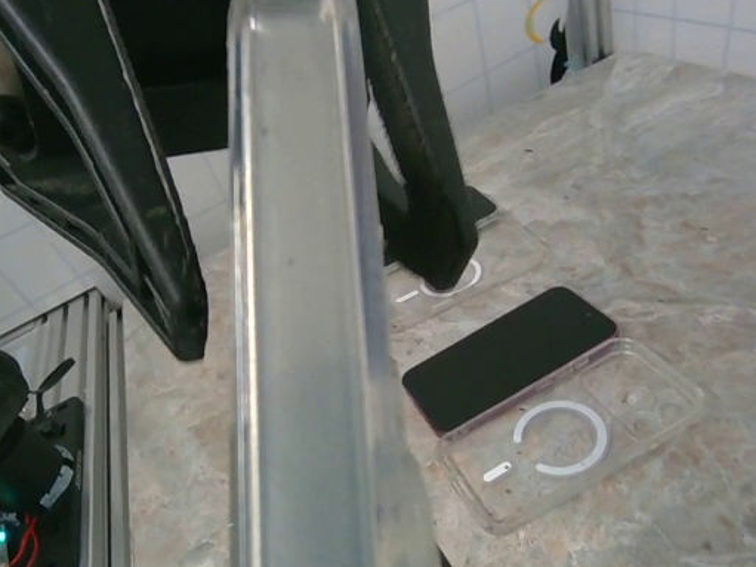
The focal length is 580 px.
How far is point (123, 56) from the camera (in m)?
0.08
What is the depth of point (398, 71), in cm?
9.4
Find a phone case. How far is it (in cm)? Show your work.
Position in the image: (568, 433)
Edges: (460, 494), (674, 370)
Span in pixels = sqrt((674 - 460)^2 + (494 - 370)^2) = 247 px
True span ≈ 15.8 cm
Distance from the camera = focal length * true span / span in pixels = 580 * 15.8 / 247 = 37.1 cm
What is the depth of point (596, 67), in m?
0.72
